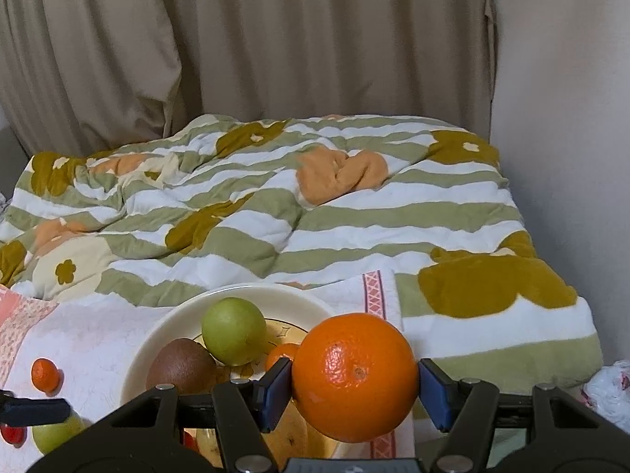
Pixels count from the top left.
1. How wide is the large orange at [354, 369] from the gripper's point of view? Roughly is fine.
5 centimeters.
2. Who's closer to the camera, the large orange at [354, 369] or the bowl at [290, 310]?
The large orange.
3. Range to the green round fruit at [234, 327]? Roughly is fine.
24 centimeters.
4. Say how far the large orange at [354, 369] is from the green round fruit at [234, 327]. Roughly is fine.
15 centimeters.
